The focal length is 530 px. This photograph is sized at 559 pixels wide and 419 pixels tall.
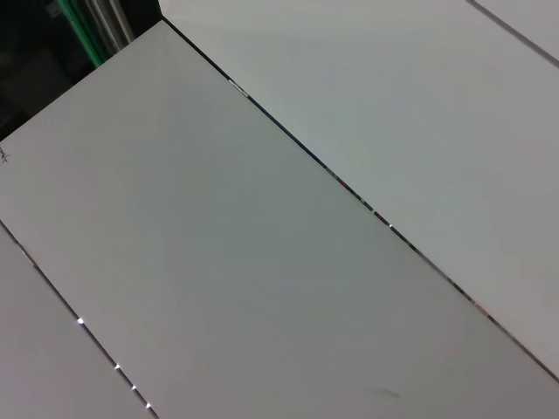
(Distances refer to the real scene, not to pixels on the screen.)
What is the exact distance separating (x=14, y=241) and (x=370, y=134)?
19.93 inches

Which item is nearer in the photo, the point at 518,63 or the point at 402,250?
the point at 518,63

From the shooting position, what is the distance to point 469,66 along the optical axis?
46.9cm

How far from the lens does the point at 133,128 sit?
78.8 centimetres

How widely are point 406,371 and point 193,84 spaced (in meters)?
0.509

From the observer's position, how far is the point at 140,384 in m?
0.667

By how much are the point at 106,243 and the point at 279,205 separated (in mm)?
244

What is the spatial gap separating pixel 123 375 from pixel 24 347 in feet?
0.445

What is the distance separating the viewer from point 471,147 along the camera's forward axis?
52.1 centimetres

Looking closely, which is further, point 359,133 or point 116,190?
point 116,190

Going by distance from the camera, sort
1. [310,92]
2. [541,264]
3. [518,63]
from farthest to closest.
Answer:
[310,92] > [541,264] > [518,63]

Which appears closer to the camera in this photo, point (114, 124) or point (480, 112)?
point (480, 112)

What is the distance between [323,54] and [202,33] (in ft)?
0.861

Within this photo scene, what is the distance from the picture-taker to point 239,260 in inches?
28.10

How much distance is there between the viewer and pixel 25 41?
6.271 feet

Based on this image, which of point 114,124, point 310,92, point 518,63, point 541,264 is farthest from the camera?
point 114,124

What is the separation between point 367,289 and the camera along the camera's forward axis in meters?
0.694

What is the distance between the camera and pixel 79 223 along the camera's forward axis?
74.2 centimetres

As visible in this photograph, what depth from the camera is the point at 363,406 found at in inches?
25.56

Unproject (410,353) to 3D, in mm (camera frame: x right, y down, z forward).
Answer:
(157, 178, 667)

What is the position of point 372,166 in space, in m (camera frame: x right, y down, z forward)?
(0.109, -0.056, 0.663)

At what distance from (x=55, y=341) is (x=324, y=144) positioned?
43.5 centimetres

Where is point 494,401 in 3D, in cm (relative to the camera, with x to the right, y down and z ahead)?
(25.3, 23.1, 64.4)
